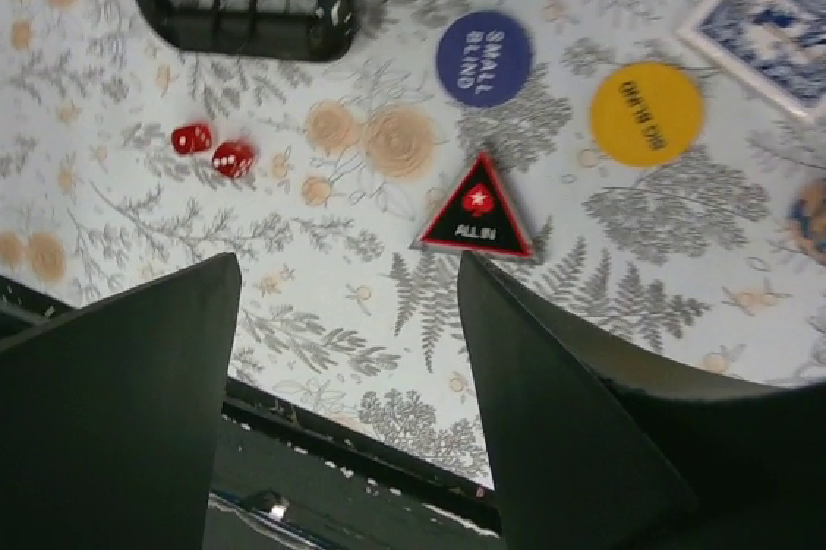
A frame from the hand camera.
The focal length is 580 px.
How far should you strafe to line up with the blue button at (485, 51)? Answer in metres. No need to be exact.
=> Right by 0.07m.
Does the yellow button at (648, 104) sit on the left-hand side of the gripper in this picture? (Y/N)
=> N.
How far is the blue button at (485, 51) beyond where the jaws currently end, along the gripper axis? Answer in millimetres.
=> 157mm.
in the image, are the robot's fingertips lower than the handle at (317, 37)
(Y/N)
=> Y.
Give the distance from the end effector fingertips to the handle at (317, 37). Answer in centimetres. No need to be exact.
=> 18cm.
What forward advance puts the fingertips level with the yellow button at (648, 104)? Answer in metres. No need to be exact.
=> 0.12m.
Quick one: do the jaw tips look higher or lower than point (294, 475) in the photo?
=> Higher.
